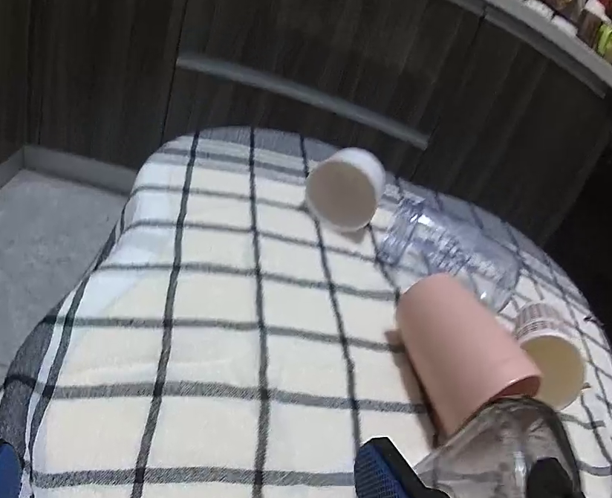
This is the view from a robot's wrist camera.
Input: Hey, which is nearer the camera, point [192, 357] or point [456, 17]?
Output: point [192, 357]
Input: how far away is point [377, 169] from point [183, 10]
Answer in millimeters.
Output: 712
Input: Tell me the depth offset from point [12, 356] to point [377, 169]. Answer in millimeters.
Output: -268
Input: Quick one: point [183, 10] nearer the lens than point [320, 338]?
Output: no
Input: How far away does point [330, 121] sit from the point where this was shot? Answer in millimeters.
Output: 1022
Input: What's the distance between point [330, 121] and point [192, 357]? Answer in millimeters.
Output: 853
